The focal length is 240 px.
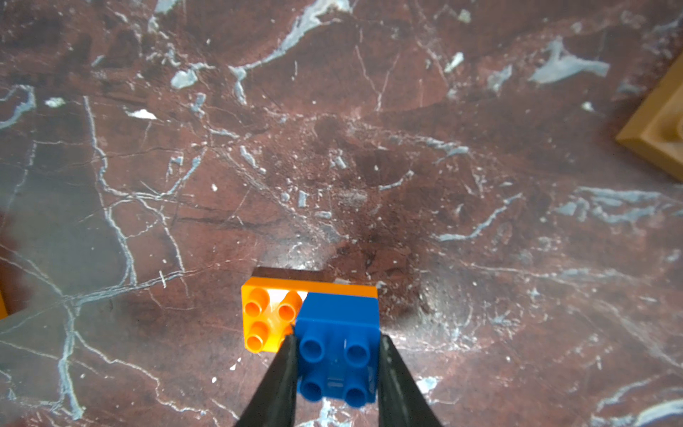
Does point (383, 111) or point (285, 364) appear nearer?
point (285, 364)

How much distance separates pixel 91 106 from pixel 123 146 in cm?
2.4

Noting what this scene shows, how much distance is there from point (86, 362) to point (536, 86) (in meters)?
0.273

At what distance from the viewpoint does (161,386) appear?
0.143 m

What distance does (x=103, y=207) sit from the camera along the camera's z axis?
12.8 centimetres

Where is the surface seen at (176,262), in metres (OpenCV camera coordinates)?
(-0.084, 0.026, 0.127)

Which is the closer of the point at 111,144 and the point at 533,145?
the point at 533,145

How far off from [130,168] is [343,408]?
161 mm

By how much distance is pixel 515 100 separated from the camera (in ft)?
0.308

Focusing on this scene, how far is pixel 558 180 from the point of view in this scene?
9.7cm

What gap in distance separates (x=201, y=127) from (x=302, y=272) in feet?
0.264

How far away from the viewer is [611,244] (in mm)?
98

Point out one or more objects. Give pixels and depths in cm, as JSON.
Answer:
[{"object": "blue brick", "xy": [338, 314], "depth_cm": 9.5}]

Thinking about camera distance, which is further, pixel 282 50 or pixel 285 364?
pixel 282 50

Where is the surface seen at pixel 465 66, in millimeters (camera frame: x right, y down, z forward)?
(51, -52, 94)

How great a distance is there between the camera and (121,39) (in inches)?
4.39

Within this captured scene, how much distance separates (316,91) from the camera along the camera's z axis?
0.104 metres

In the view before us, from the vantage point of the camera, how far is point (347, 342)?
0.284 ft
